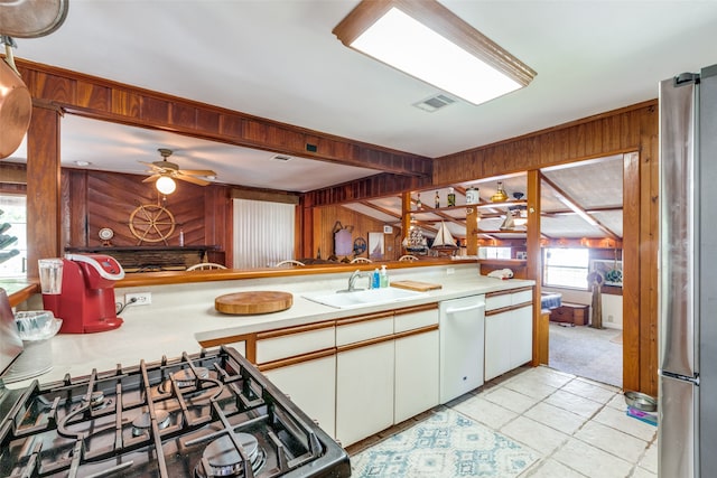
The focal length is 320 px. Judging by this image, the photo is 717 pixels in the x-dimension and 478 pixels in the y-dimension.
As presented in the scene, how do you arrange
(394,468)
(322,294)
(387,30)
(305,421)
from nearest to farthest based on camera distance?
(305,421)
(387,30)
(394,468)
(322,294)

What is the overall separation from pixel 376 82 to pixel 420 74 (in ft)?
1.50

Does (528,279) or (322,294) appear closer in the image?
(322,294)

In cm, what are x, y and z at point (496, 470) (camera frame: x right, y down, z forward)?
(74, 125, 174)

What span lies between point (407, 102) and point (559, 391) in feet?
8.66

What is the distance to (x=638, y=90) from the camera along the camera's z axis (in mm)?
2287

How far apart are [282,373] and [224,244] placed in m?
4.85

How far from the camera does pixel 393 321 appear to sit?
2.05m

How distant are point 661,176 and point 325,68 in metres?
1.78

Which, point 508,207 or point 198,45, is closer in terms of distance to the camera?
point 198,45

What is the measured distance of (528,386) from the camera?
2729mm

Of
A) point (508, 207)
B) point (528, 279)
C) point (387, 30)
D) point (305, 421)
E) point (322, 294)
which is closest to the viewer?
point (305, 421)

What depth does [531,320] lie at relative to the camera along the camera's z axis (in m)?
3.17

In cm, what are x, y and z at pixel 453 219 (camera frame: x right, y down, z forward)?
(188, -38, 642)

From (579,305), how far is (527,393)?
4.12 metres

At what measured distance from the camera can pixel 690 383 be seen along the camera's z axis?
981mm

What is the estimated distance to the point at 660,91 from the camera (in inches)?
41.0

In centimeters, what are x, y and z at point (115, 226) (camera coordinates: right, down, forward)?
(-379, -19, 506)

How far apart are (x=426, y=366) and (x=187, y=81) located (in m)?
2.53

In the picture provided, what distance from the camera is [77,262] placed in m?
1.36

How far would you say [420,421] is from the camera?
220 centimetres

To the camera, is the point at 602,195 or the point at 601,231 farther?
the point at 601,231

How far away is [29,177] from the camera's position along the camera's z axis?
6.40 ft
